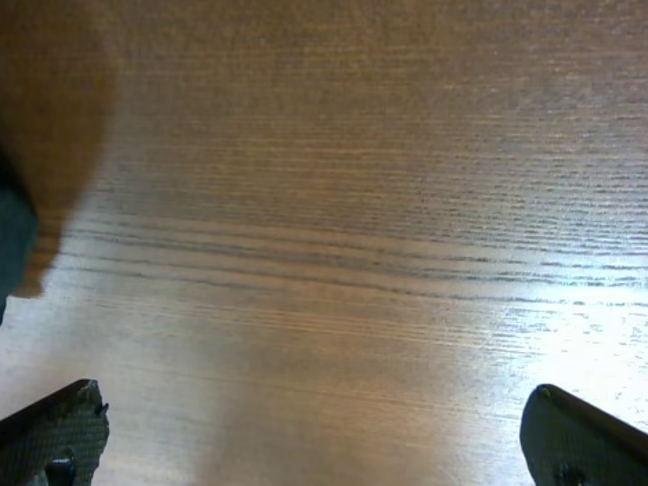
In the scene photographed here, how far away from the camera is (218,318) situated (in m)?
0.24

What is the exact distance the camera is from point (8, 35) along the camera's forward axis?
193 mm

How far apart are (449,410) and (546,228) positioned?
114mm

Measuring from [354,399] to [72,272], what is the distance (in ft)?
0.57

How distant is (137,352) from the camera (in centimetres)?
26.9

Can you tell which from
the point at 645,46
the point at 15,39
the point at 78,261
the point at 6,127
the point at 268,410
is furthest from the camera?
the point at 268,410

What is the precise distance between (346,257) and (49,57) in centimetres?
16.1

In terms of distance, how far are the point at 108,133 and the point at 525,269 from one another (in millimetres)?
200

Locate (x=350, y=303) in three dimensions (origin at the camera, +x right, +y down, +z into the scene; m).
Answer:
(0.013, 0.030, 0.224)

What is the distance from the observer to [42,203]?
232 mm

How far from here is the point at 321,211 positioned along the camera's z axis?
204 millimetres

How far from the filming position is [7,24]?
191 mm

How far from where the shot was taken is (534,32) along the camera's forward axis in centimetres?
15.8

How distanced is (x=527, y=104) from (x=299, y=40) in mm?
90

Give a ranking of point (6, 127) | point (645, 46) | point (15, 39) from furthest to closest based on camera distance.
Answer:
point (6, 127) → point (15, 39) → point (645, 46)

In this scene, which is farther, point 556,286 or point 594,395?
point 594,395

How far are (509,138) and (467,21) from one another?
0.152 ft

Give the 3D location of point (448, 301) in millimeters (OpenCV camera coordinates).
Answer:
(59, 28, 213)

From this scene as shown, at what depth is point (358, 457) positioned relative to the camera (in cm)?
27.4

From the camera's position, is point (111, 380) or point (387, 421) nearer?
point (387, 421)

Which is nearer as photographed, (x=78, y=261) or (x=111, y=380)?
(x=78, y=261)

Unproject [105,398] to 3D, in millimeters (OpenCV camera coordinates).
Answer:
(-146, 104, 296)

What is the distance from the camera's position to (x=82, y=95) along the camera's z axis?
20.0 cm
